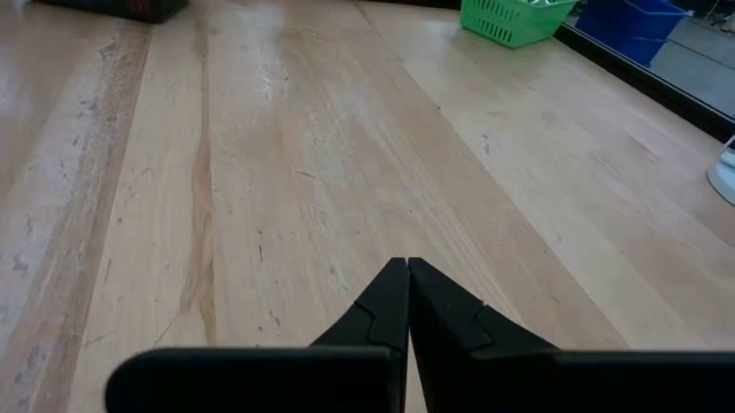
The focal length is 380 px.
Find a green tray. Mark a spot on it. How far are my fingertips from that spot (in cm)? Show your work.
Where the fingertips would meet: pixel (406, 275), depth: about 10.9 cm
Green tray: pixel (517, 22), depth: about 46.6 cm
Ahead = object depth - fingertip depth = 46.6 - 10.9 = 35.7 cm
Right of the fingertips: about 17.3 cm
Down from the fingertips: about -25.4 cm
Total distance = sqrt(ahead^2 + right^2 + down^2) = sqrt(35.7^2 + 17.3^2 + (-25.4)^2) = 47.1 cm
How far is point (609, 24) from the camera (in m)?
2.53
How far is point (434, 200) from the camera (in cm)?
23.9
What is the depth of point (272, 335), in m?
0.16
